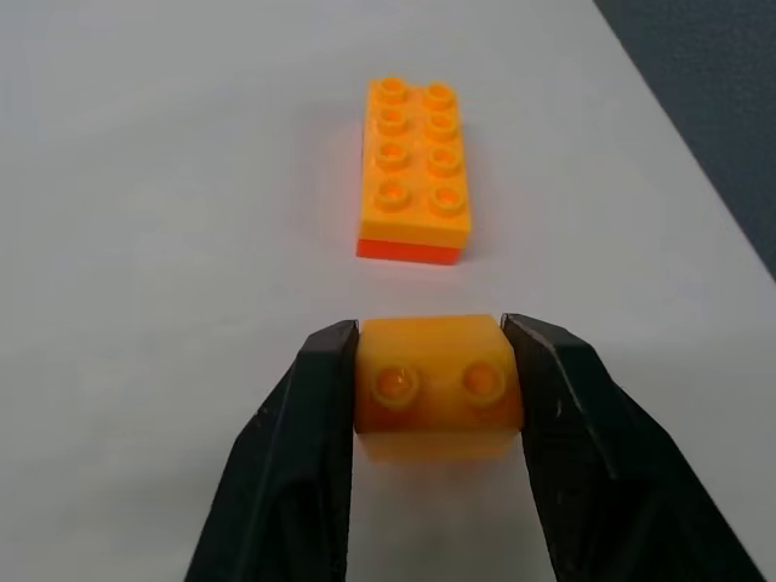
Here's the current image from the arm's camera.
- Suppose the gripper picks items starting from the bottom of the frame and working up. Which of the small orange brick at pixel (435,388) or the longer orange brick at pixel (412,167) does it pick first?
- the small orange brick
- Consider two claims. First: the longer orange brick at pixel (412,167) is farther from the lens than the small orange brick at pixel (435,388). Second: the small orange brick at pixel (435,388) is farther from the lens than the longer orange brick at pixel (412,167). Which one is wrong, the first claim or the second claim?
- the second claim
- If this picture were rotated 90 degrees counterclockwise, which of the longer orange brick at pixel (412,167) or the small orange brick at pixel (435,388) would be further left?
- the longer orange brick
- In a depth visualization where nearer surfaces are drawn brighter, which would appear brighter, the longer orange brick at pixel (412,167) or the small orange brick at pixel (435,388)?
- the small orange brick
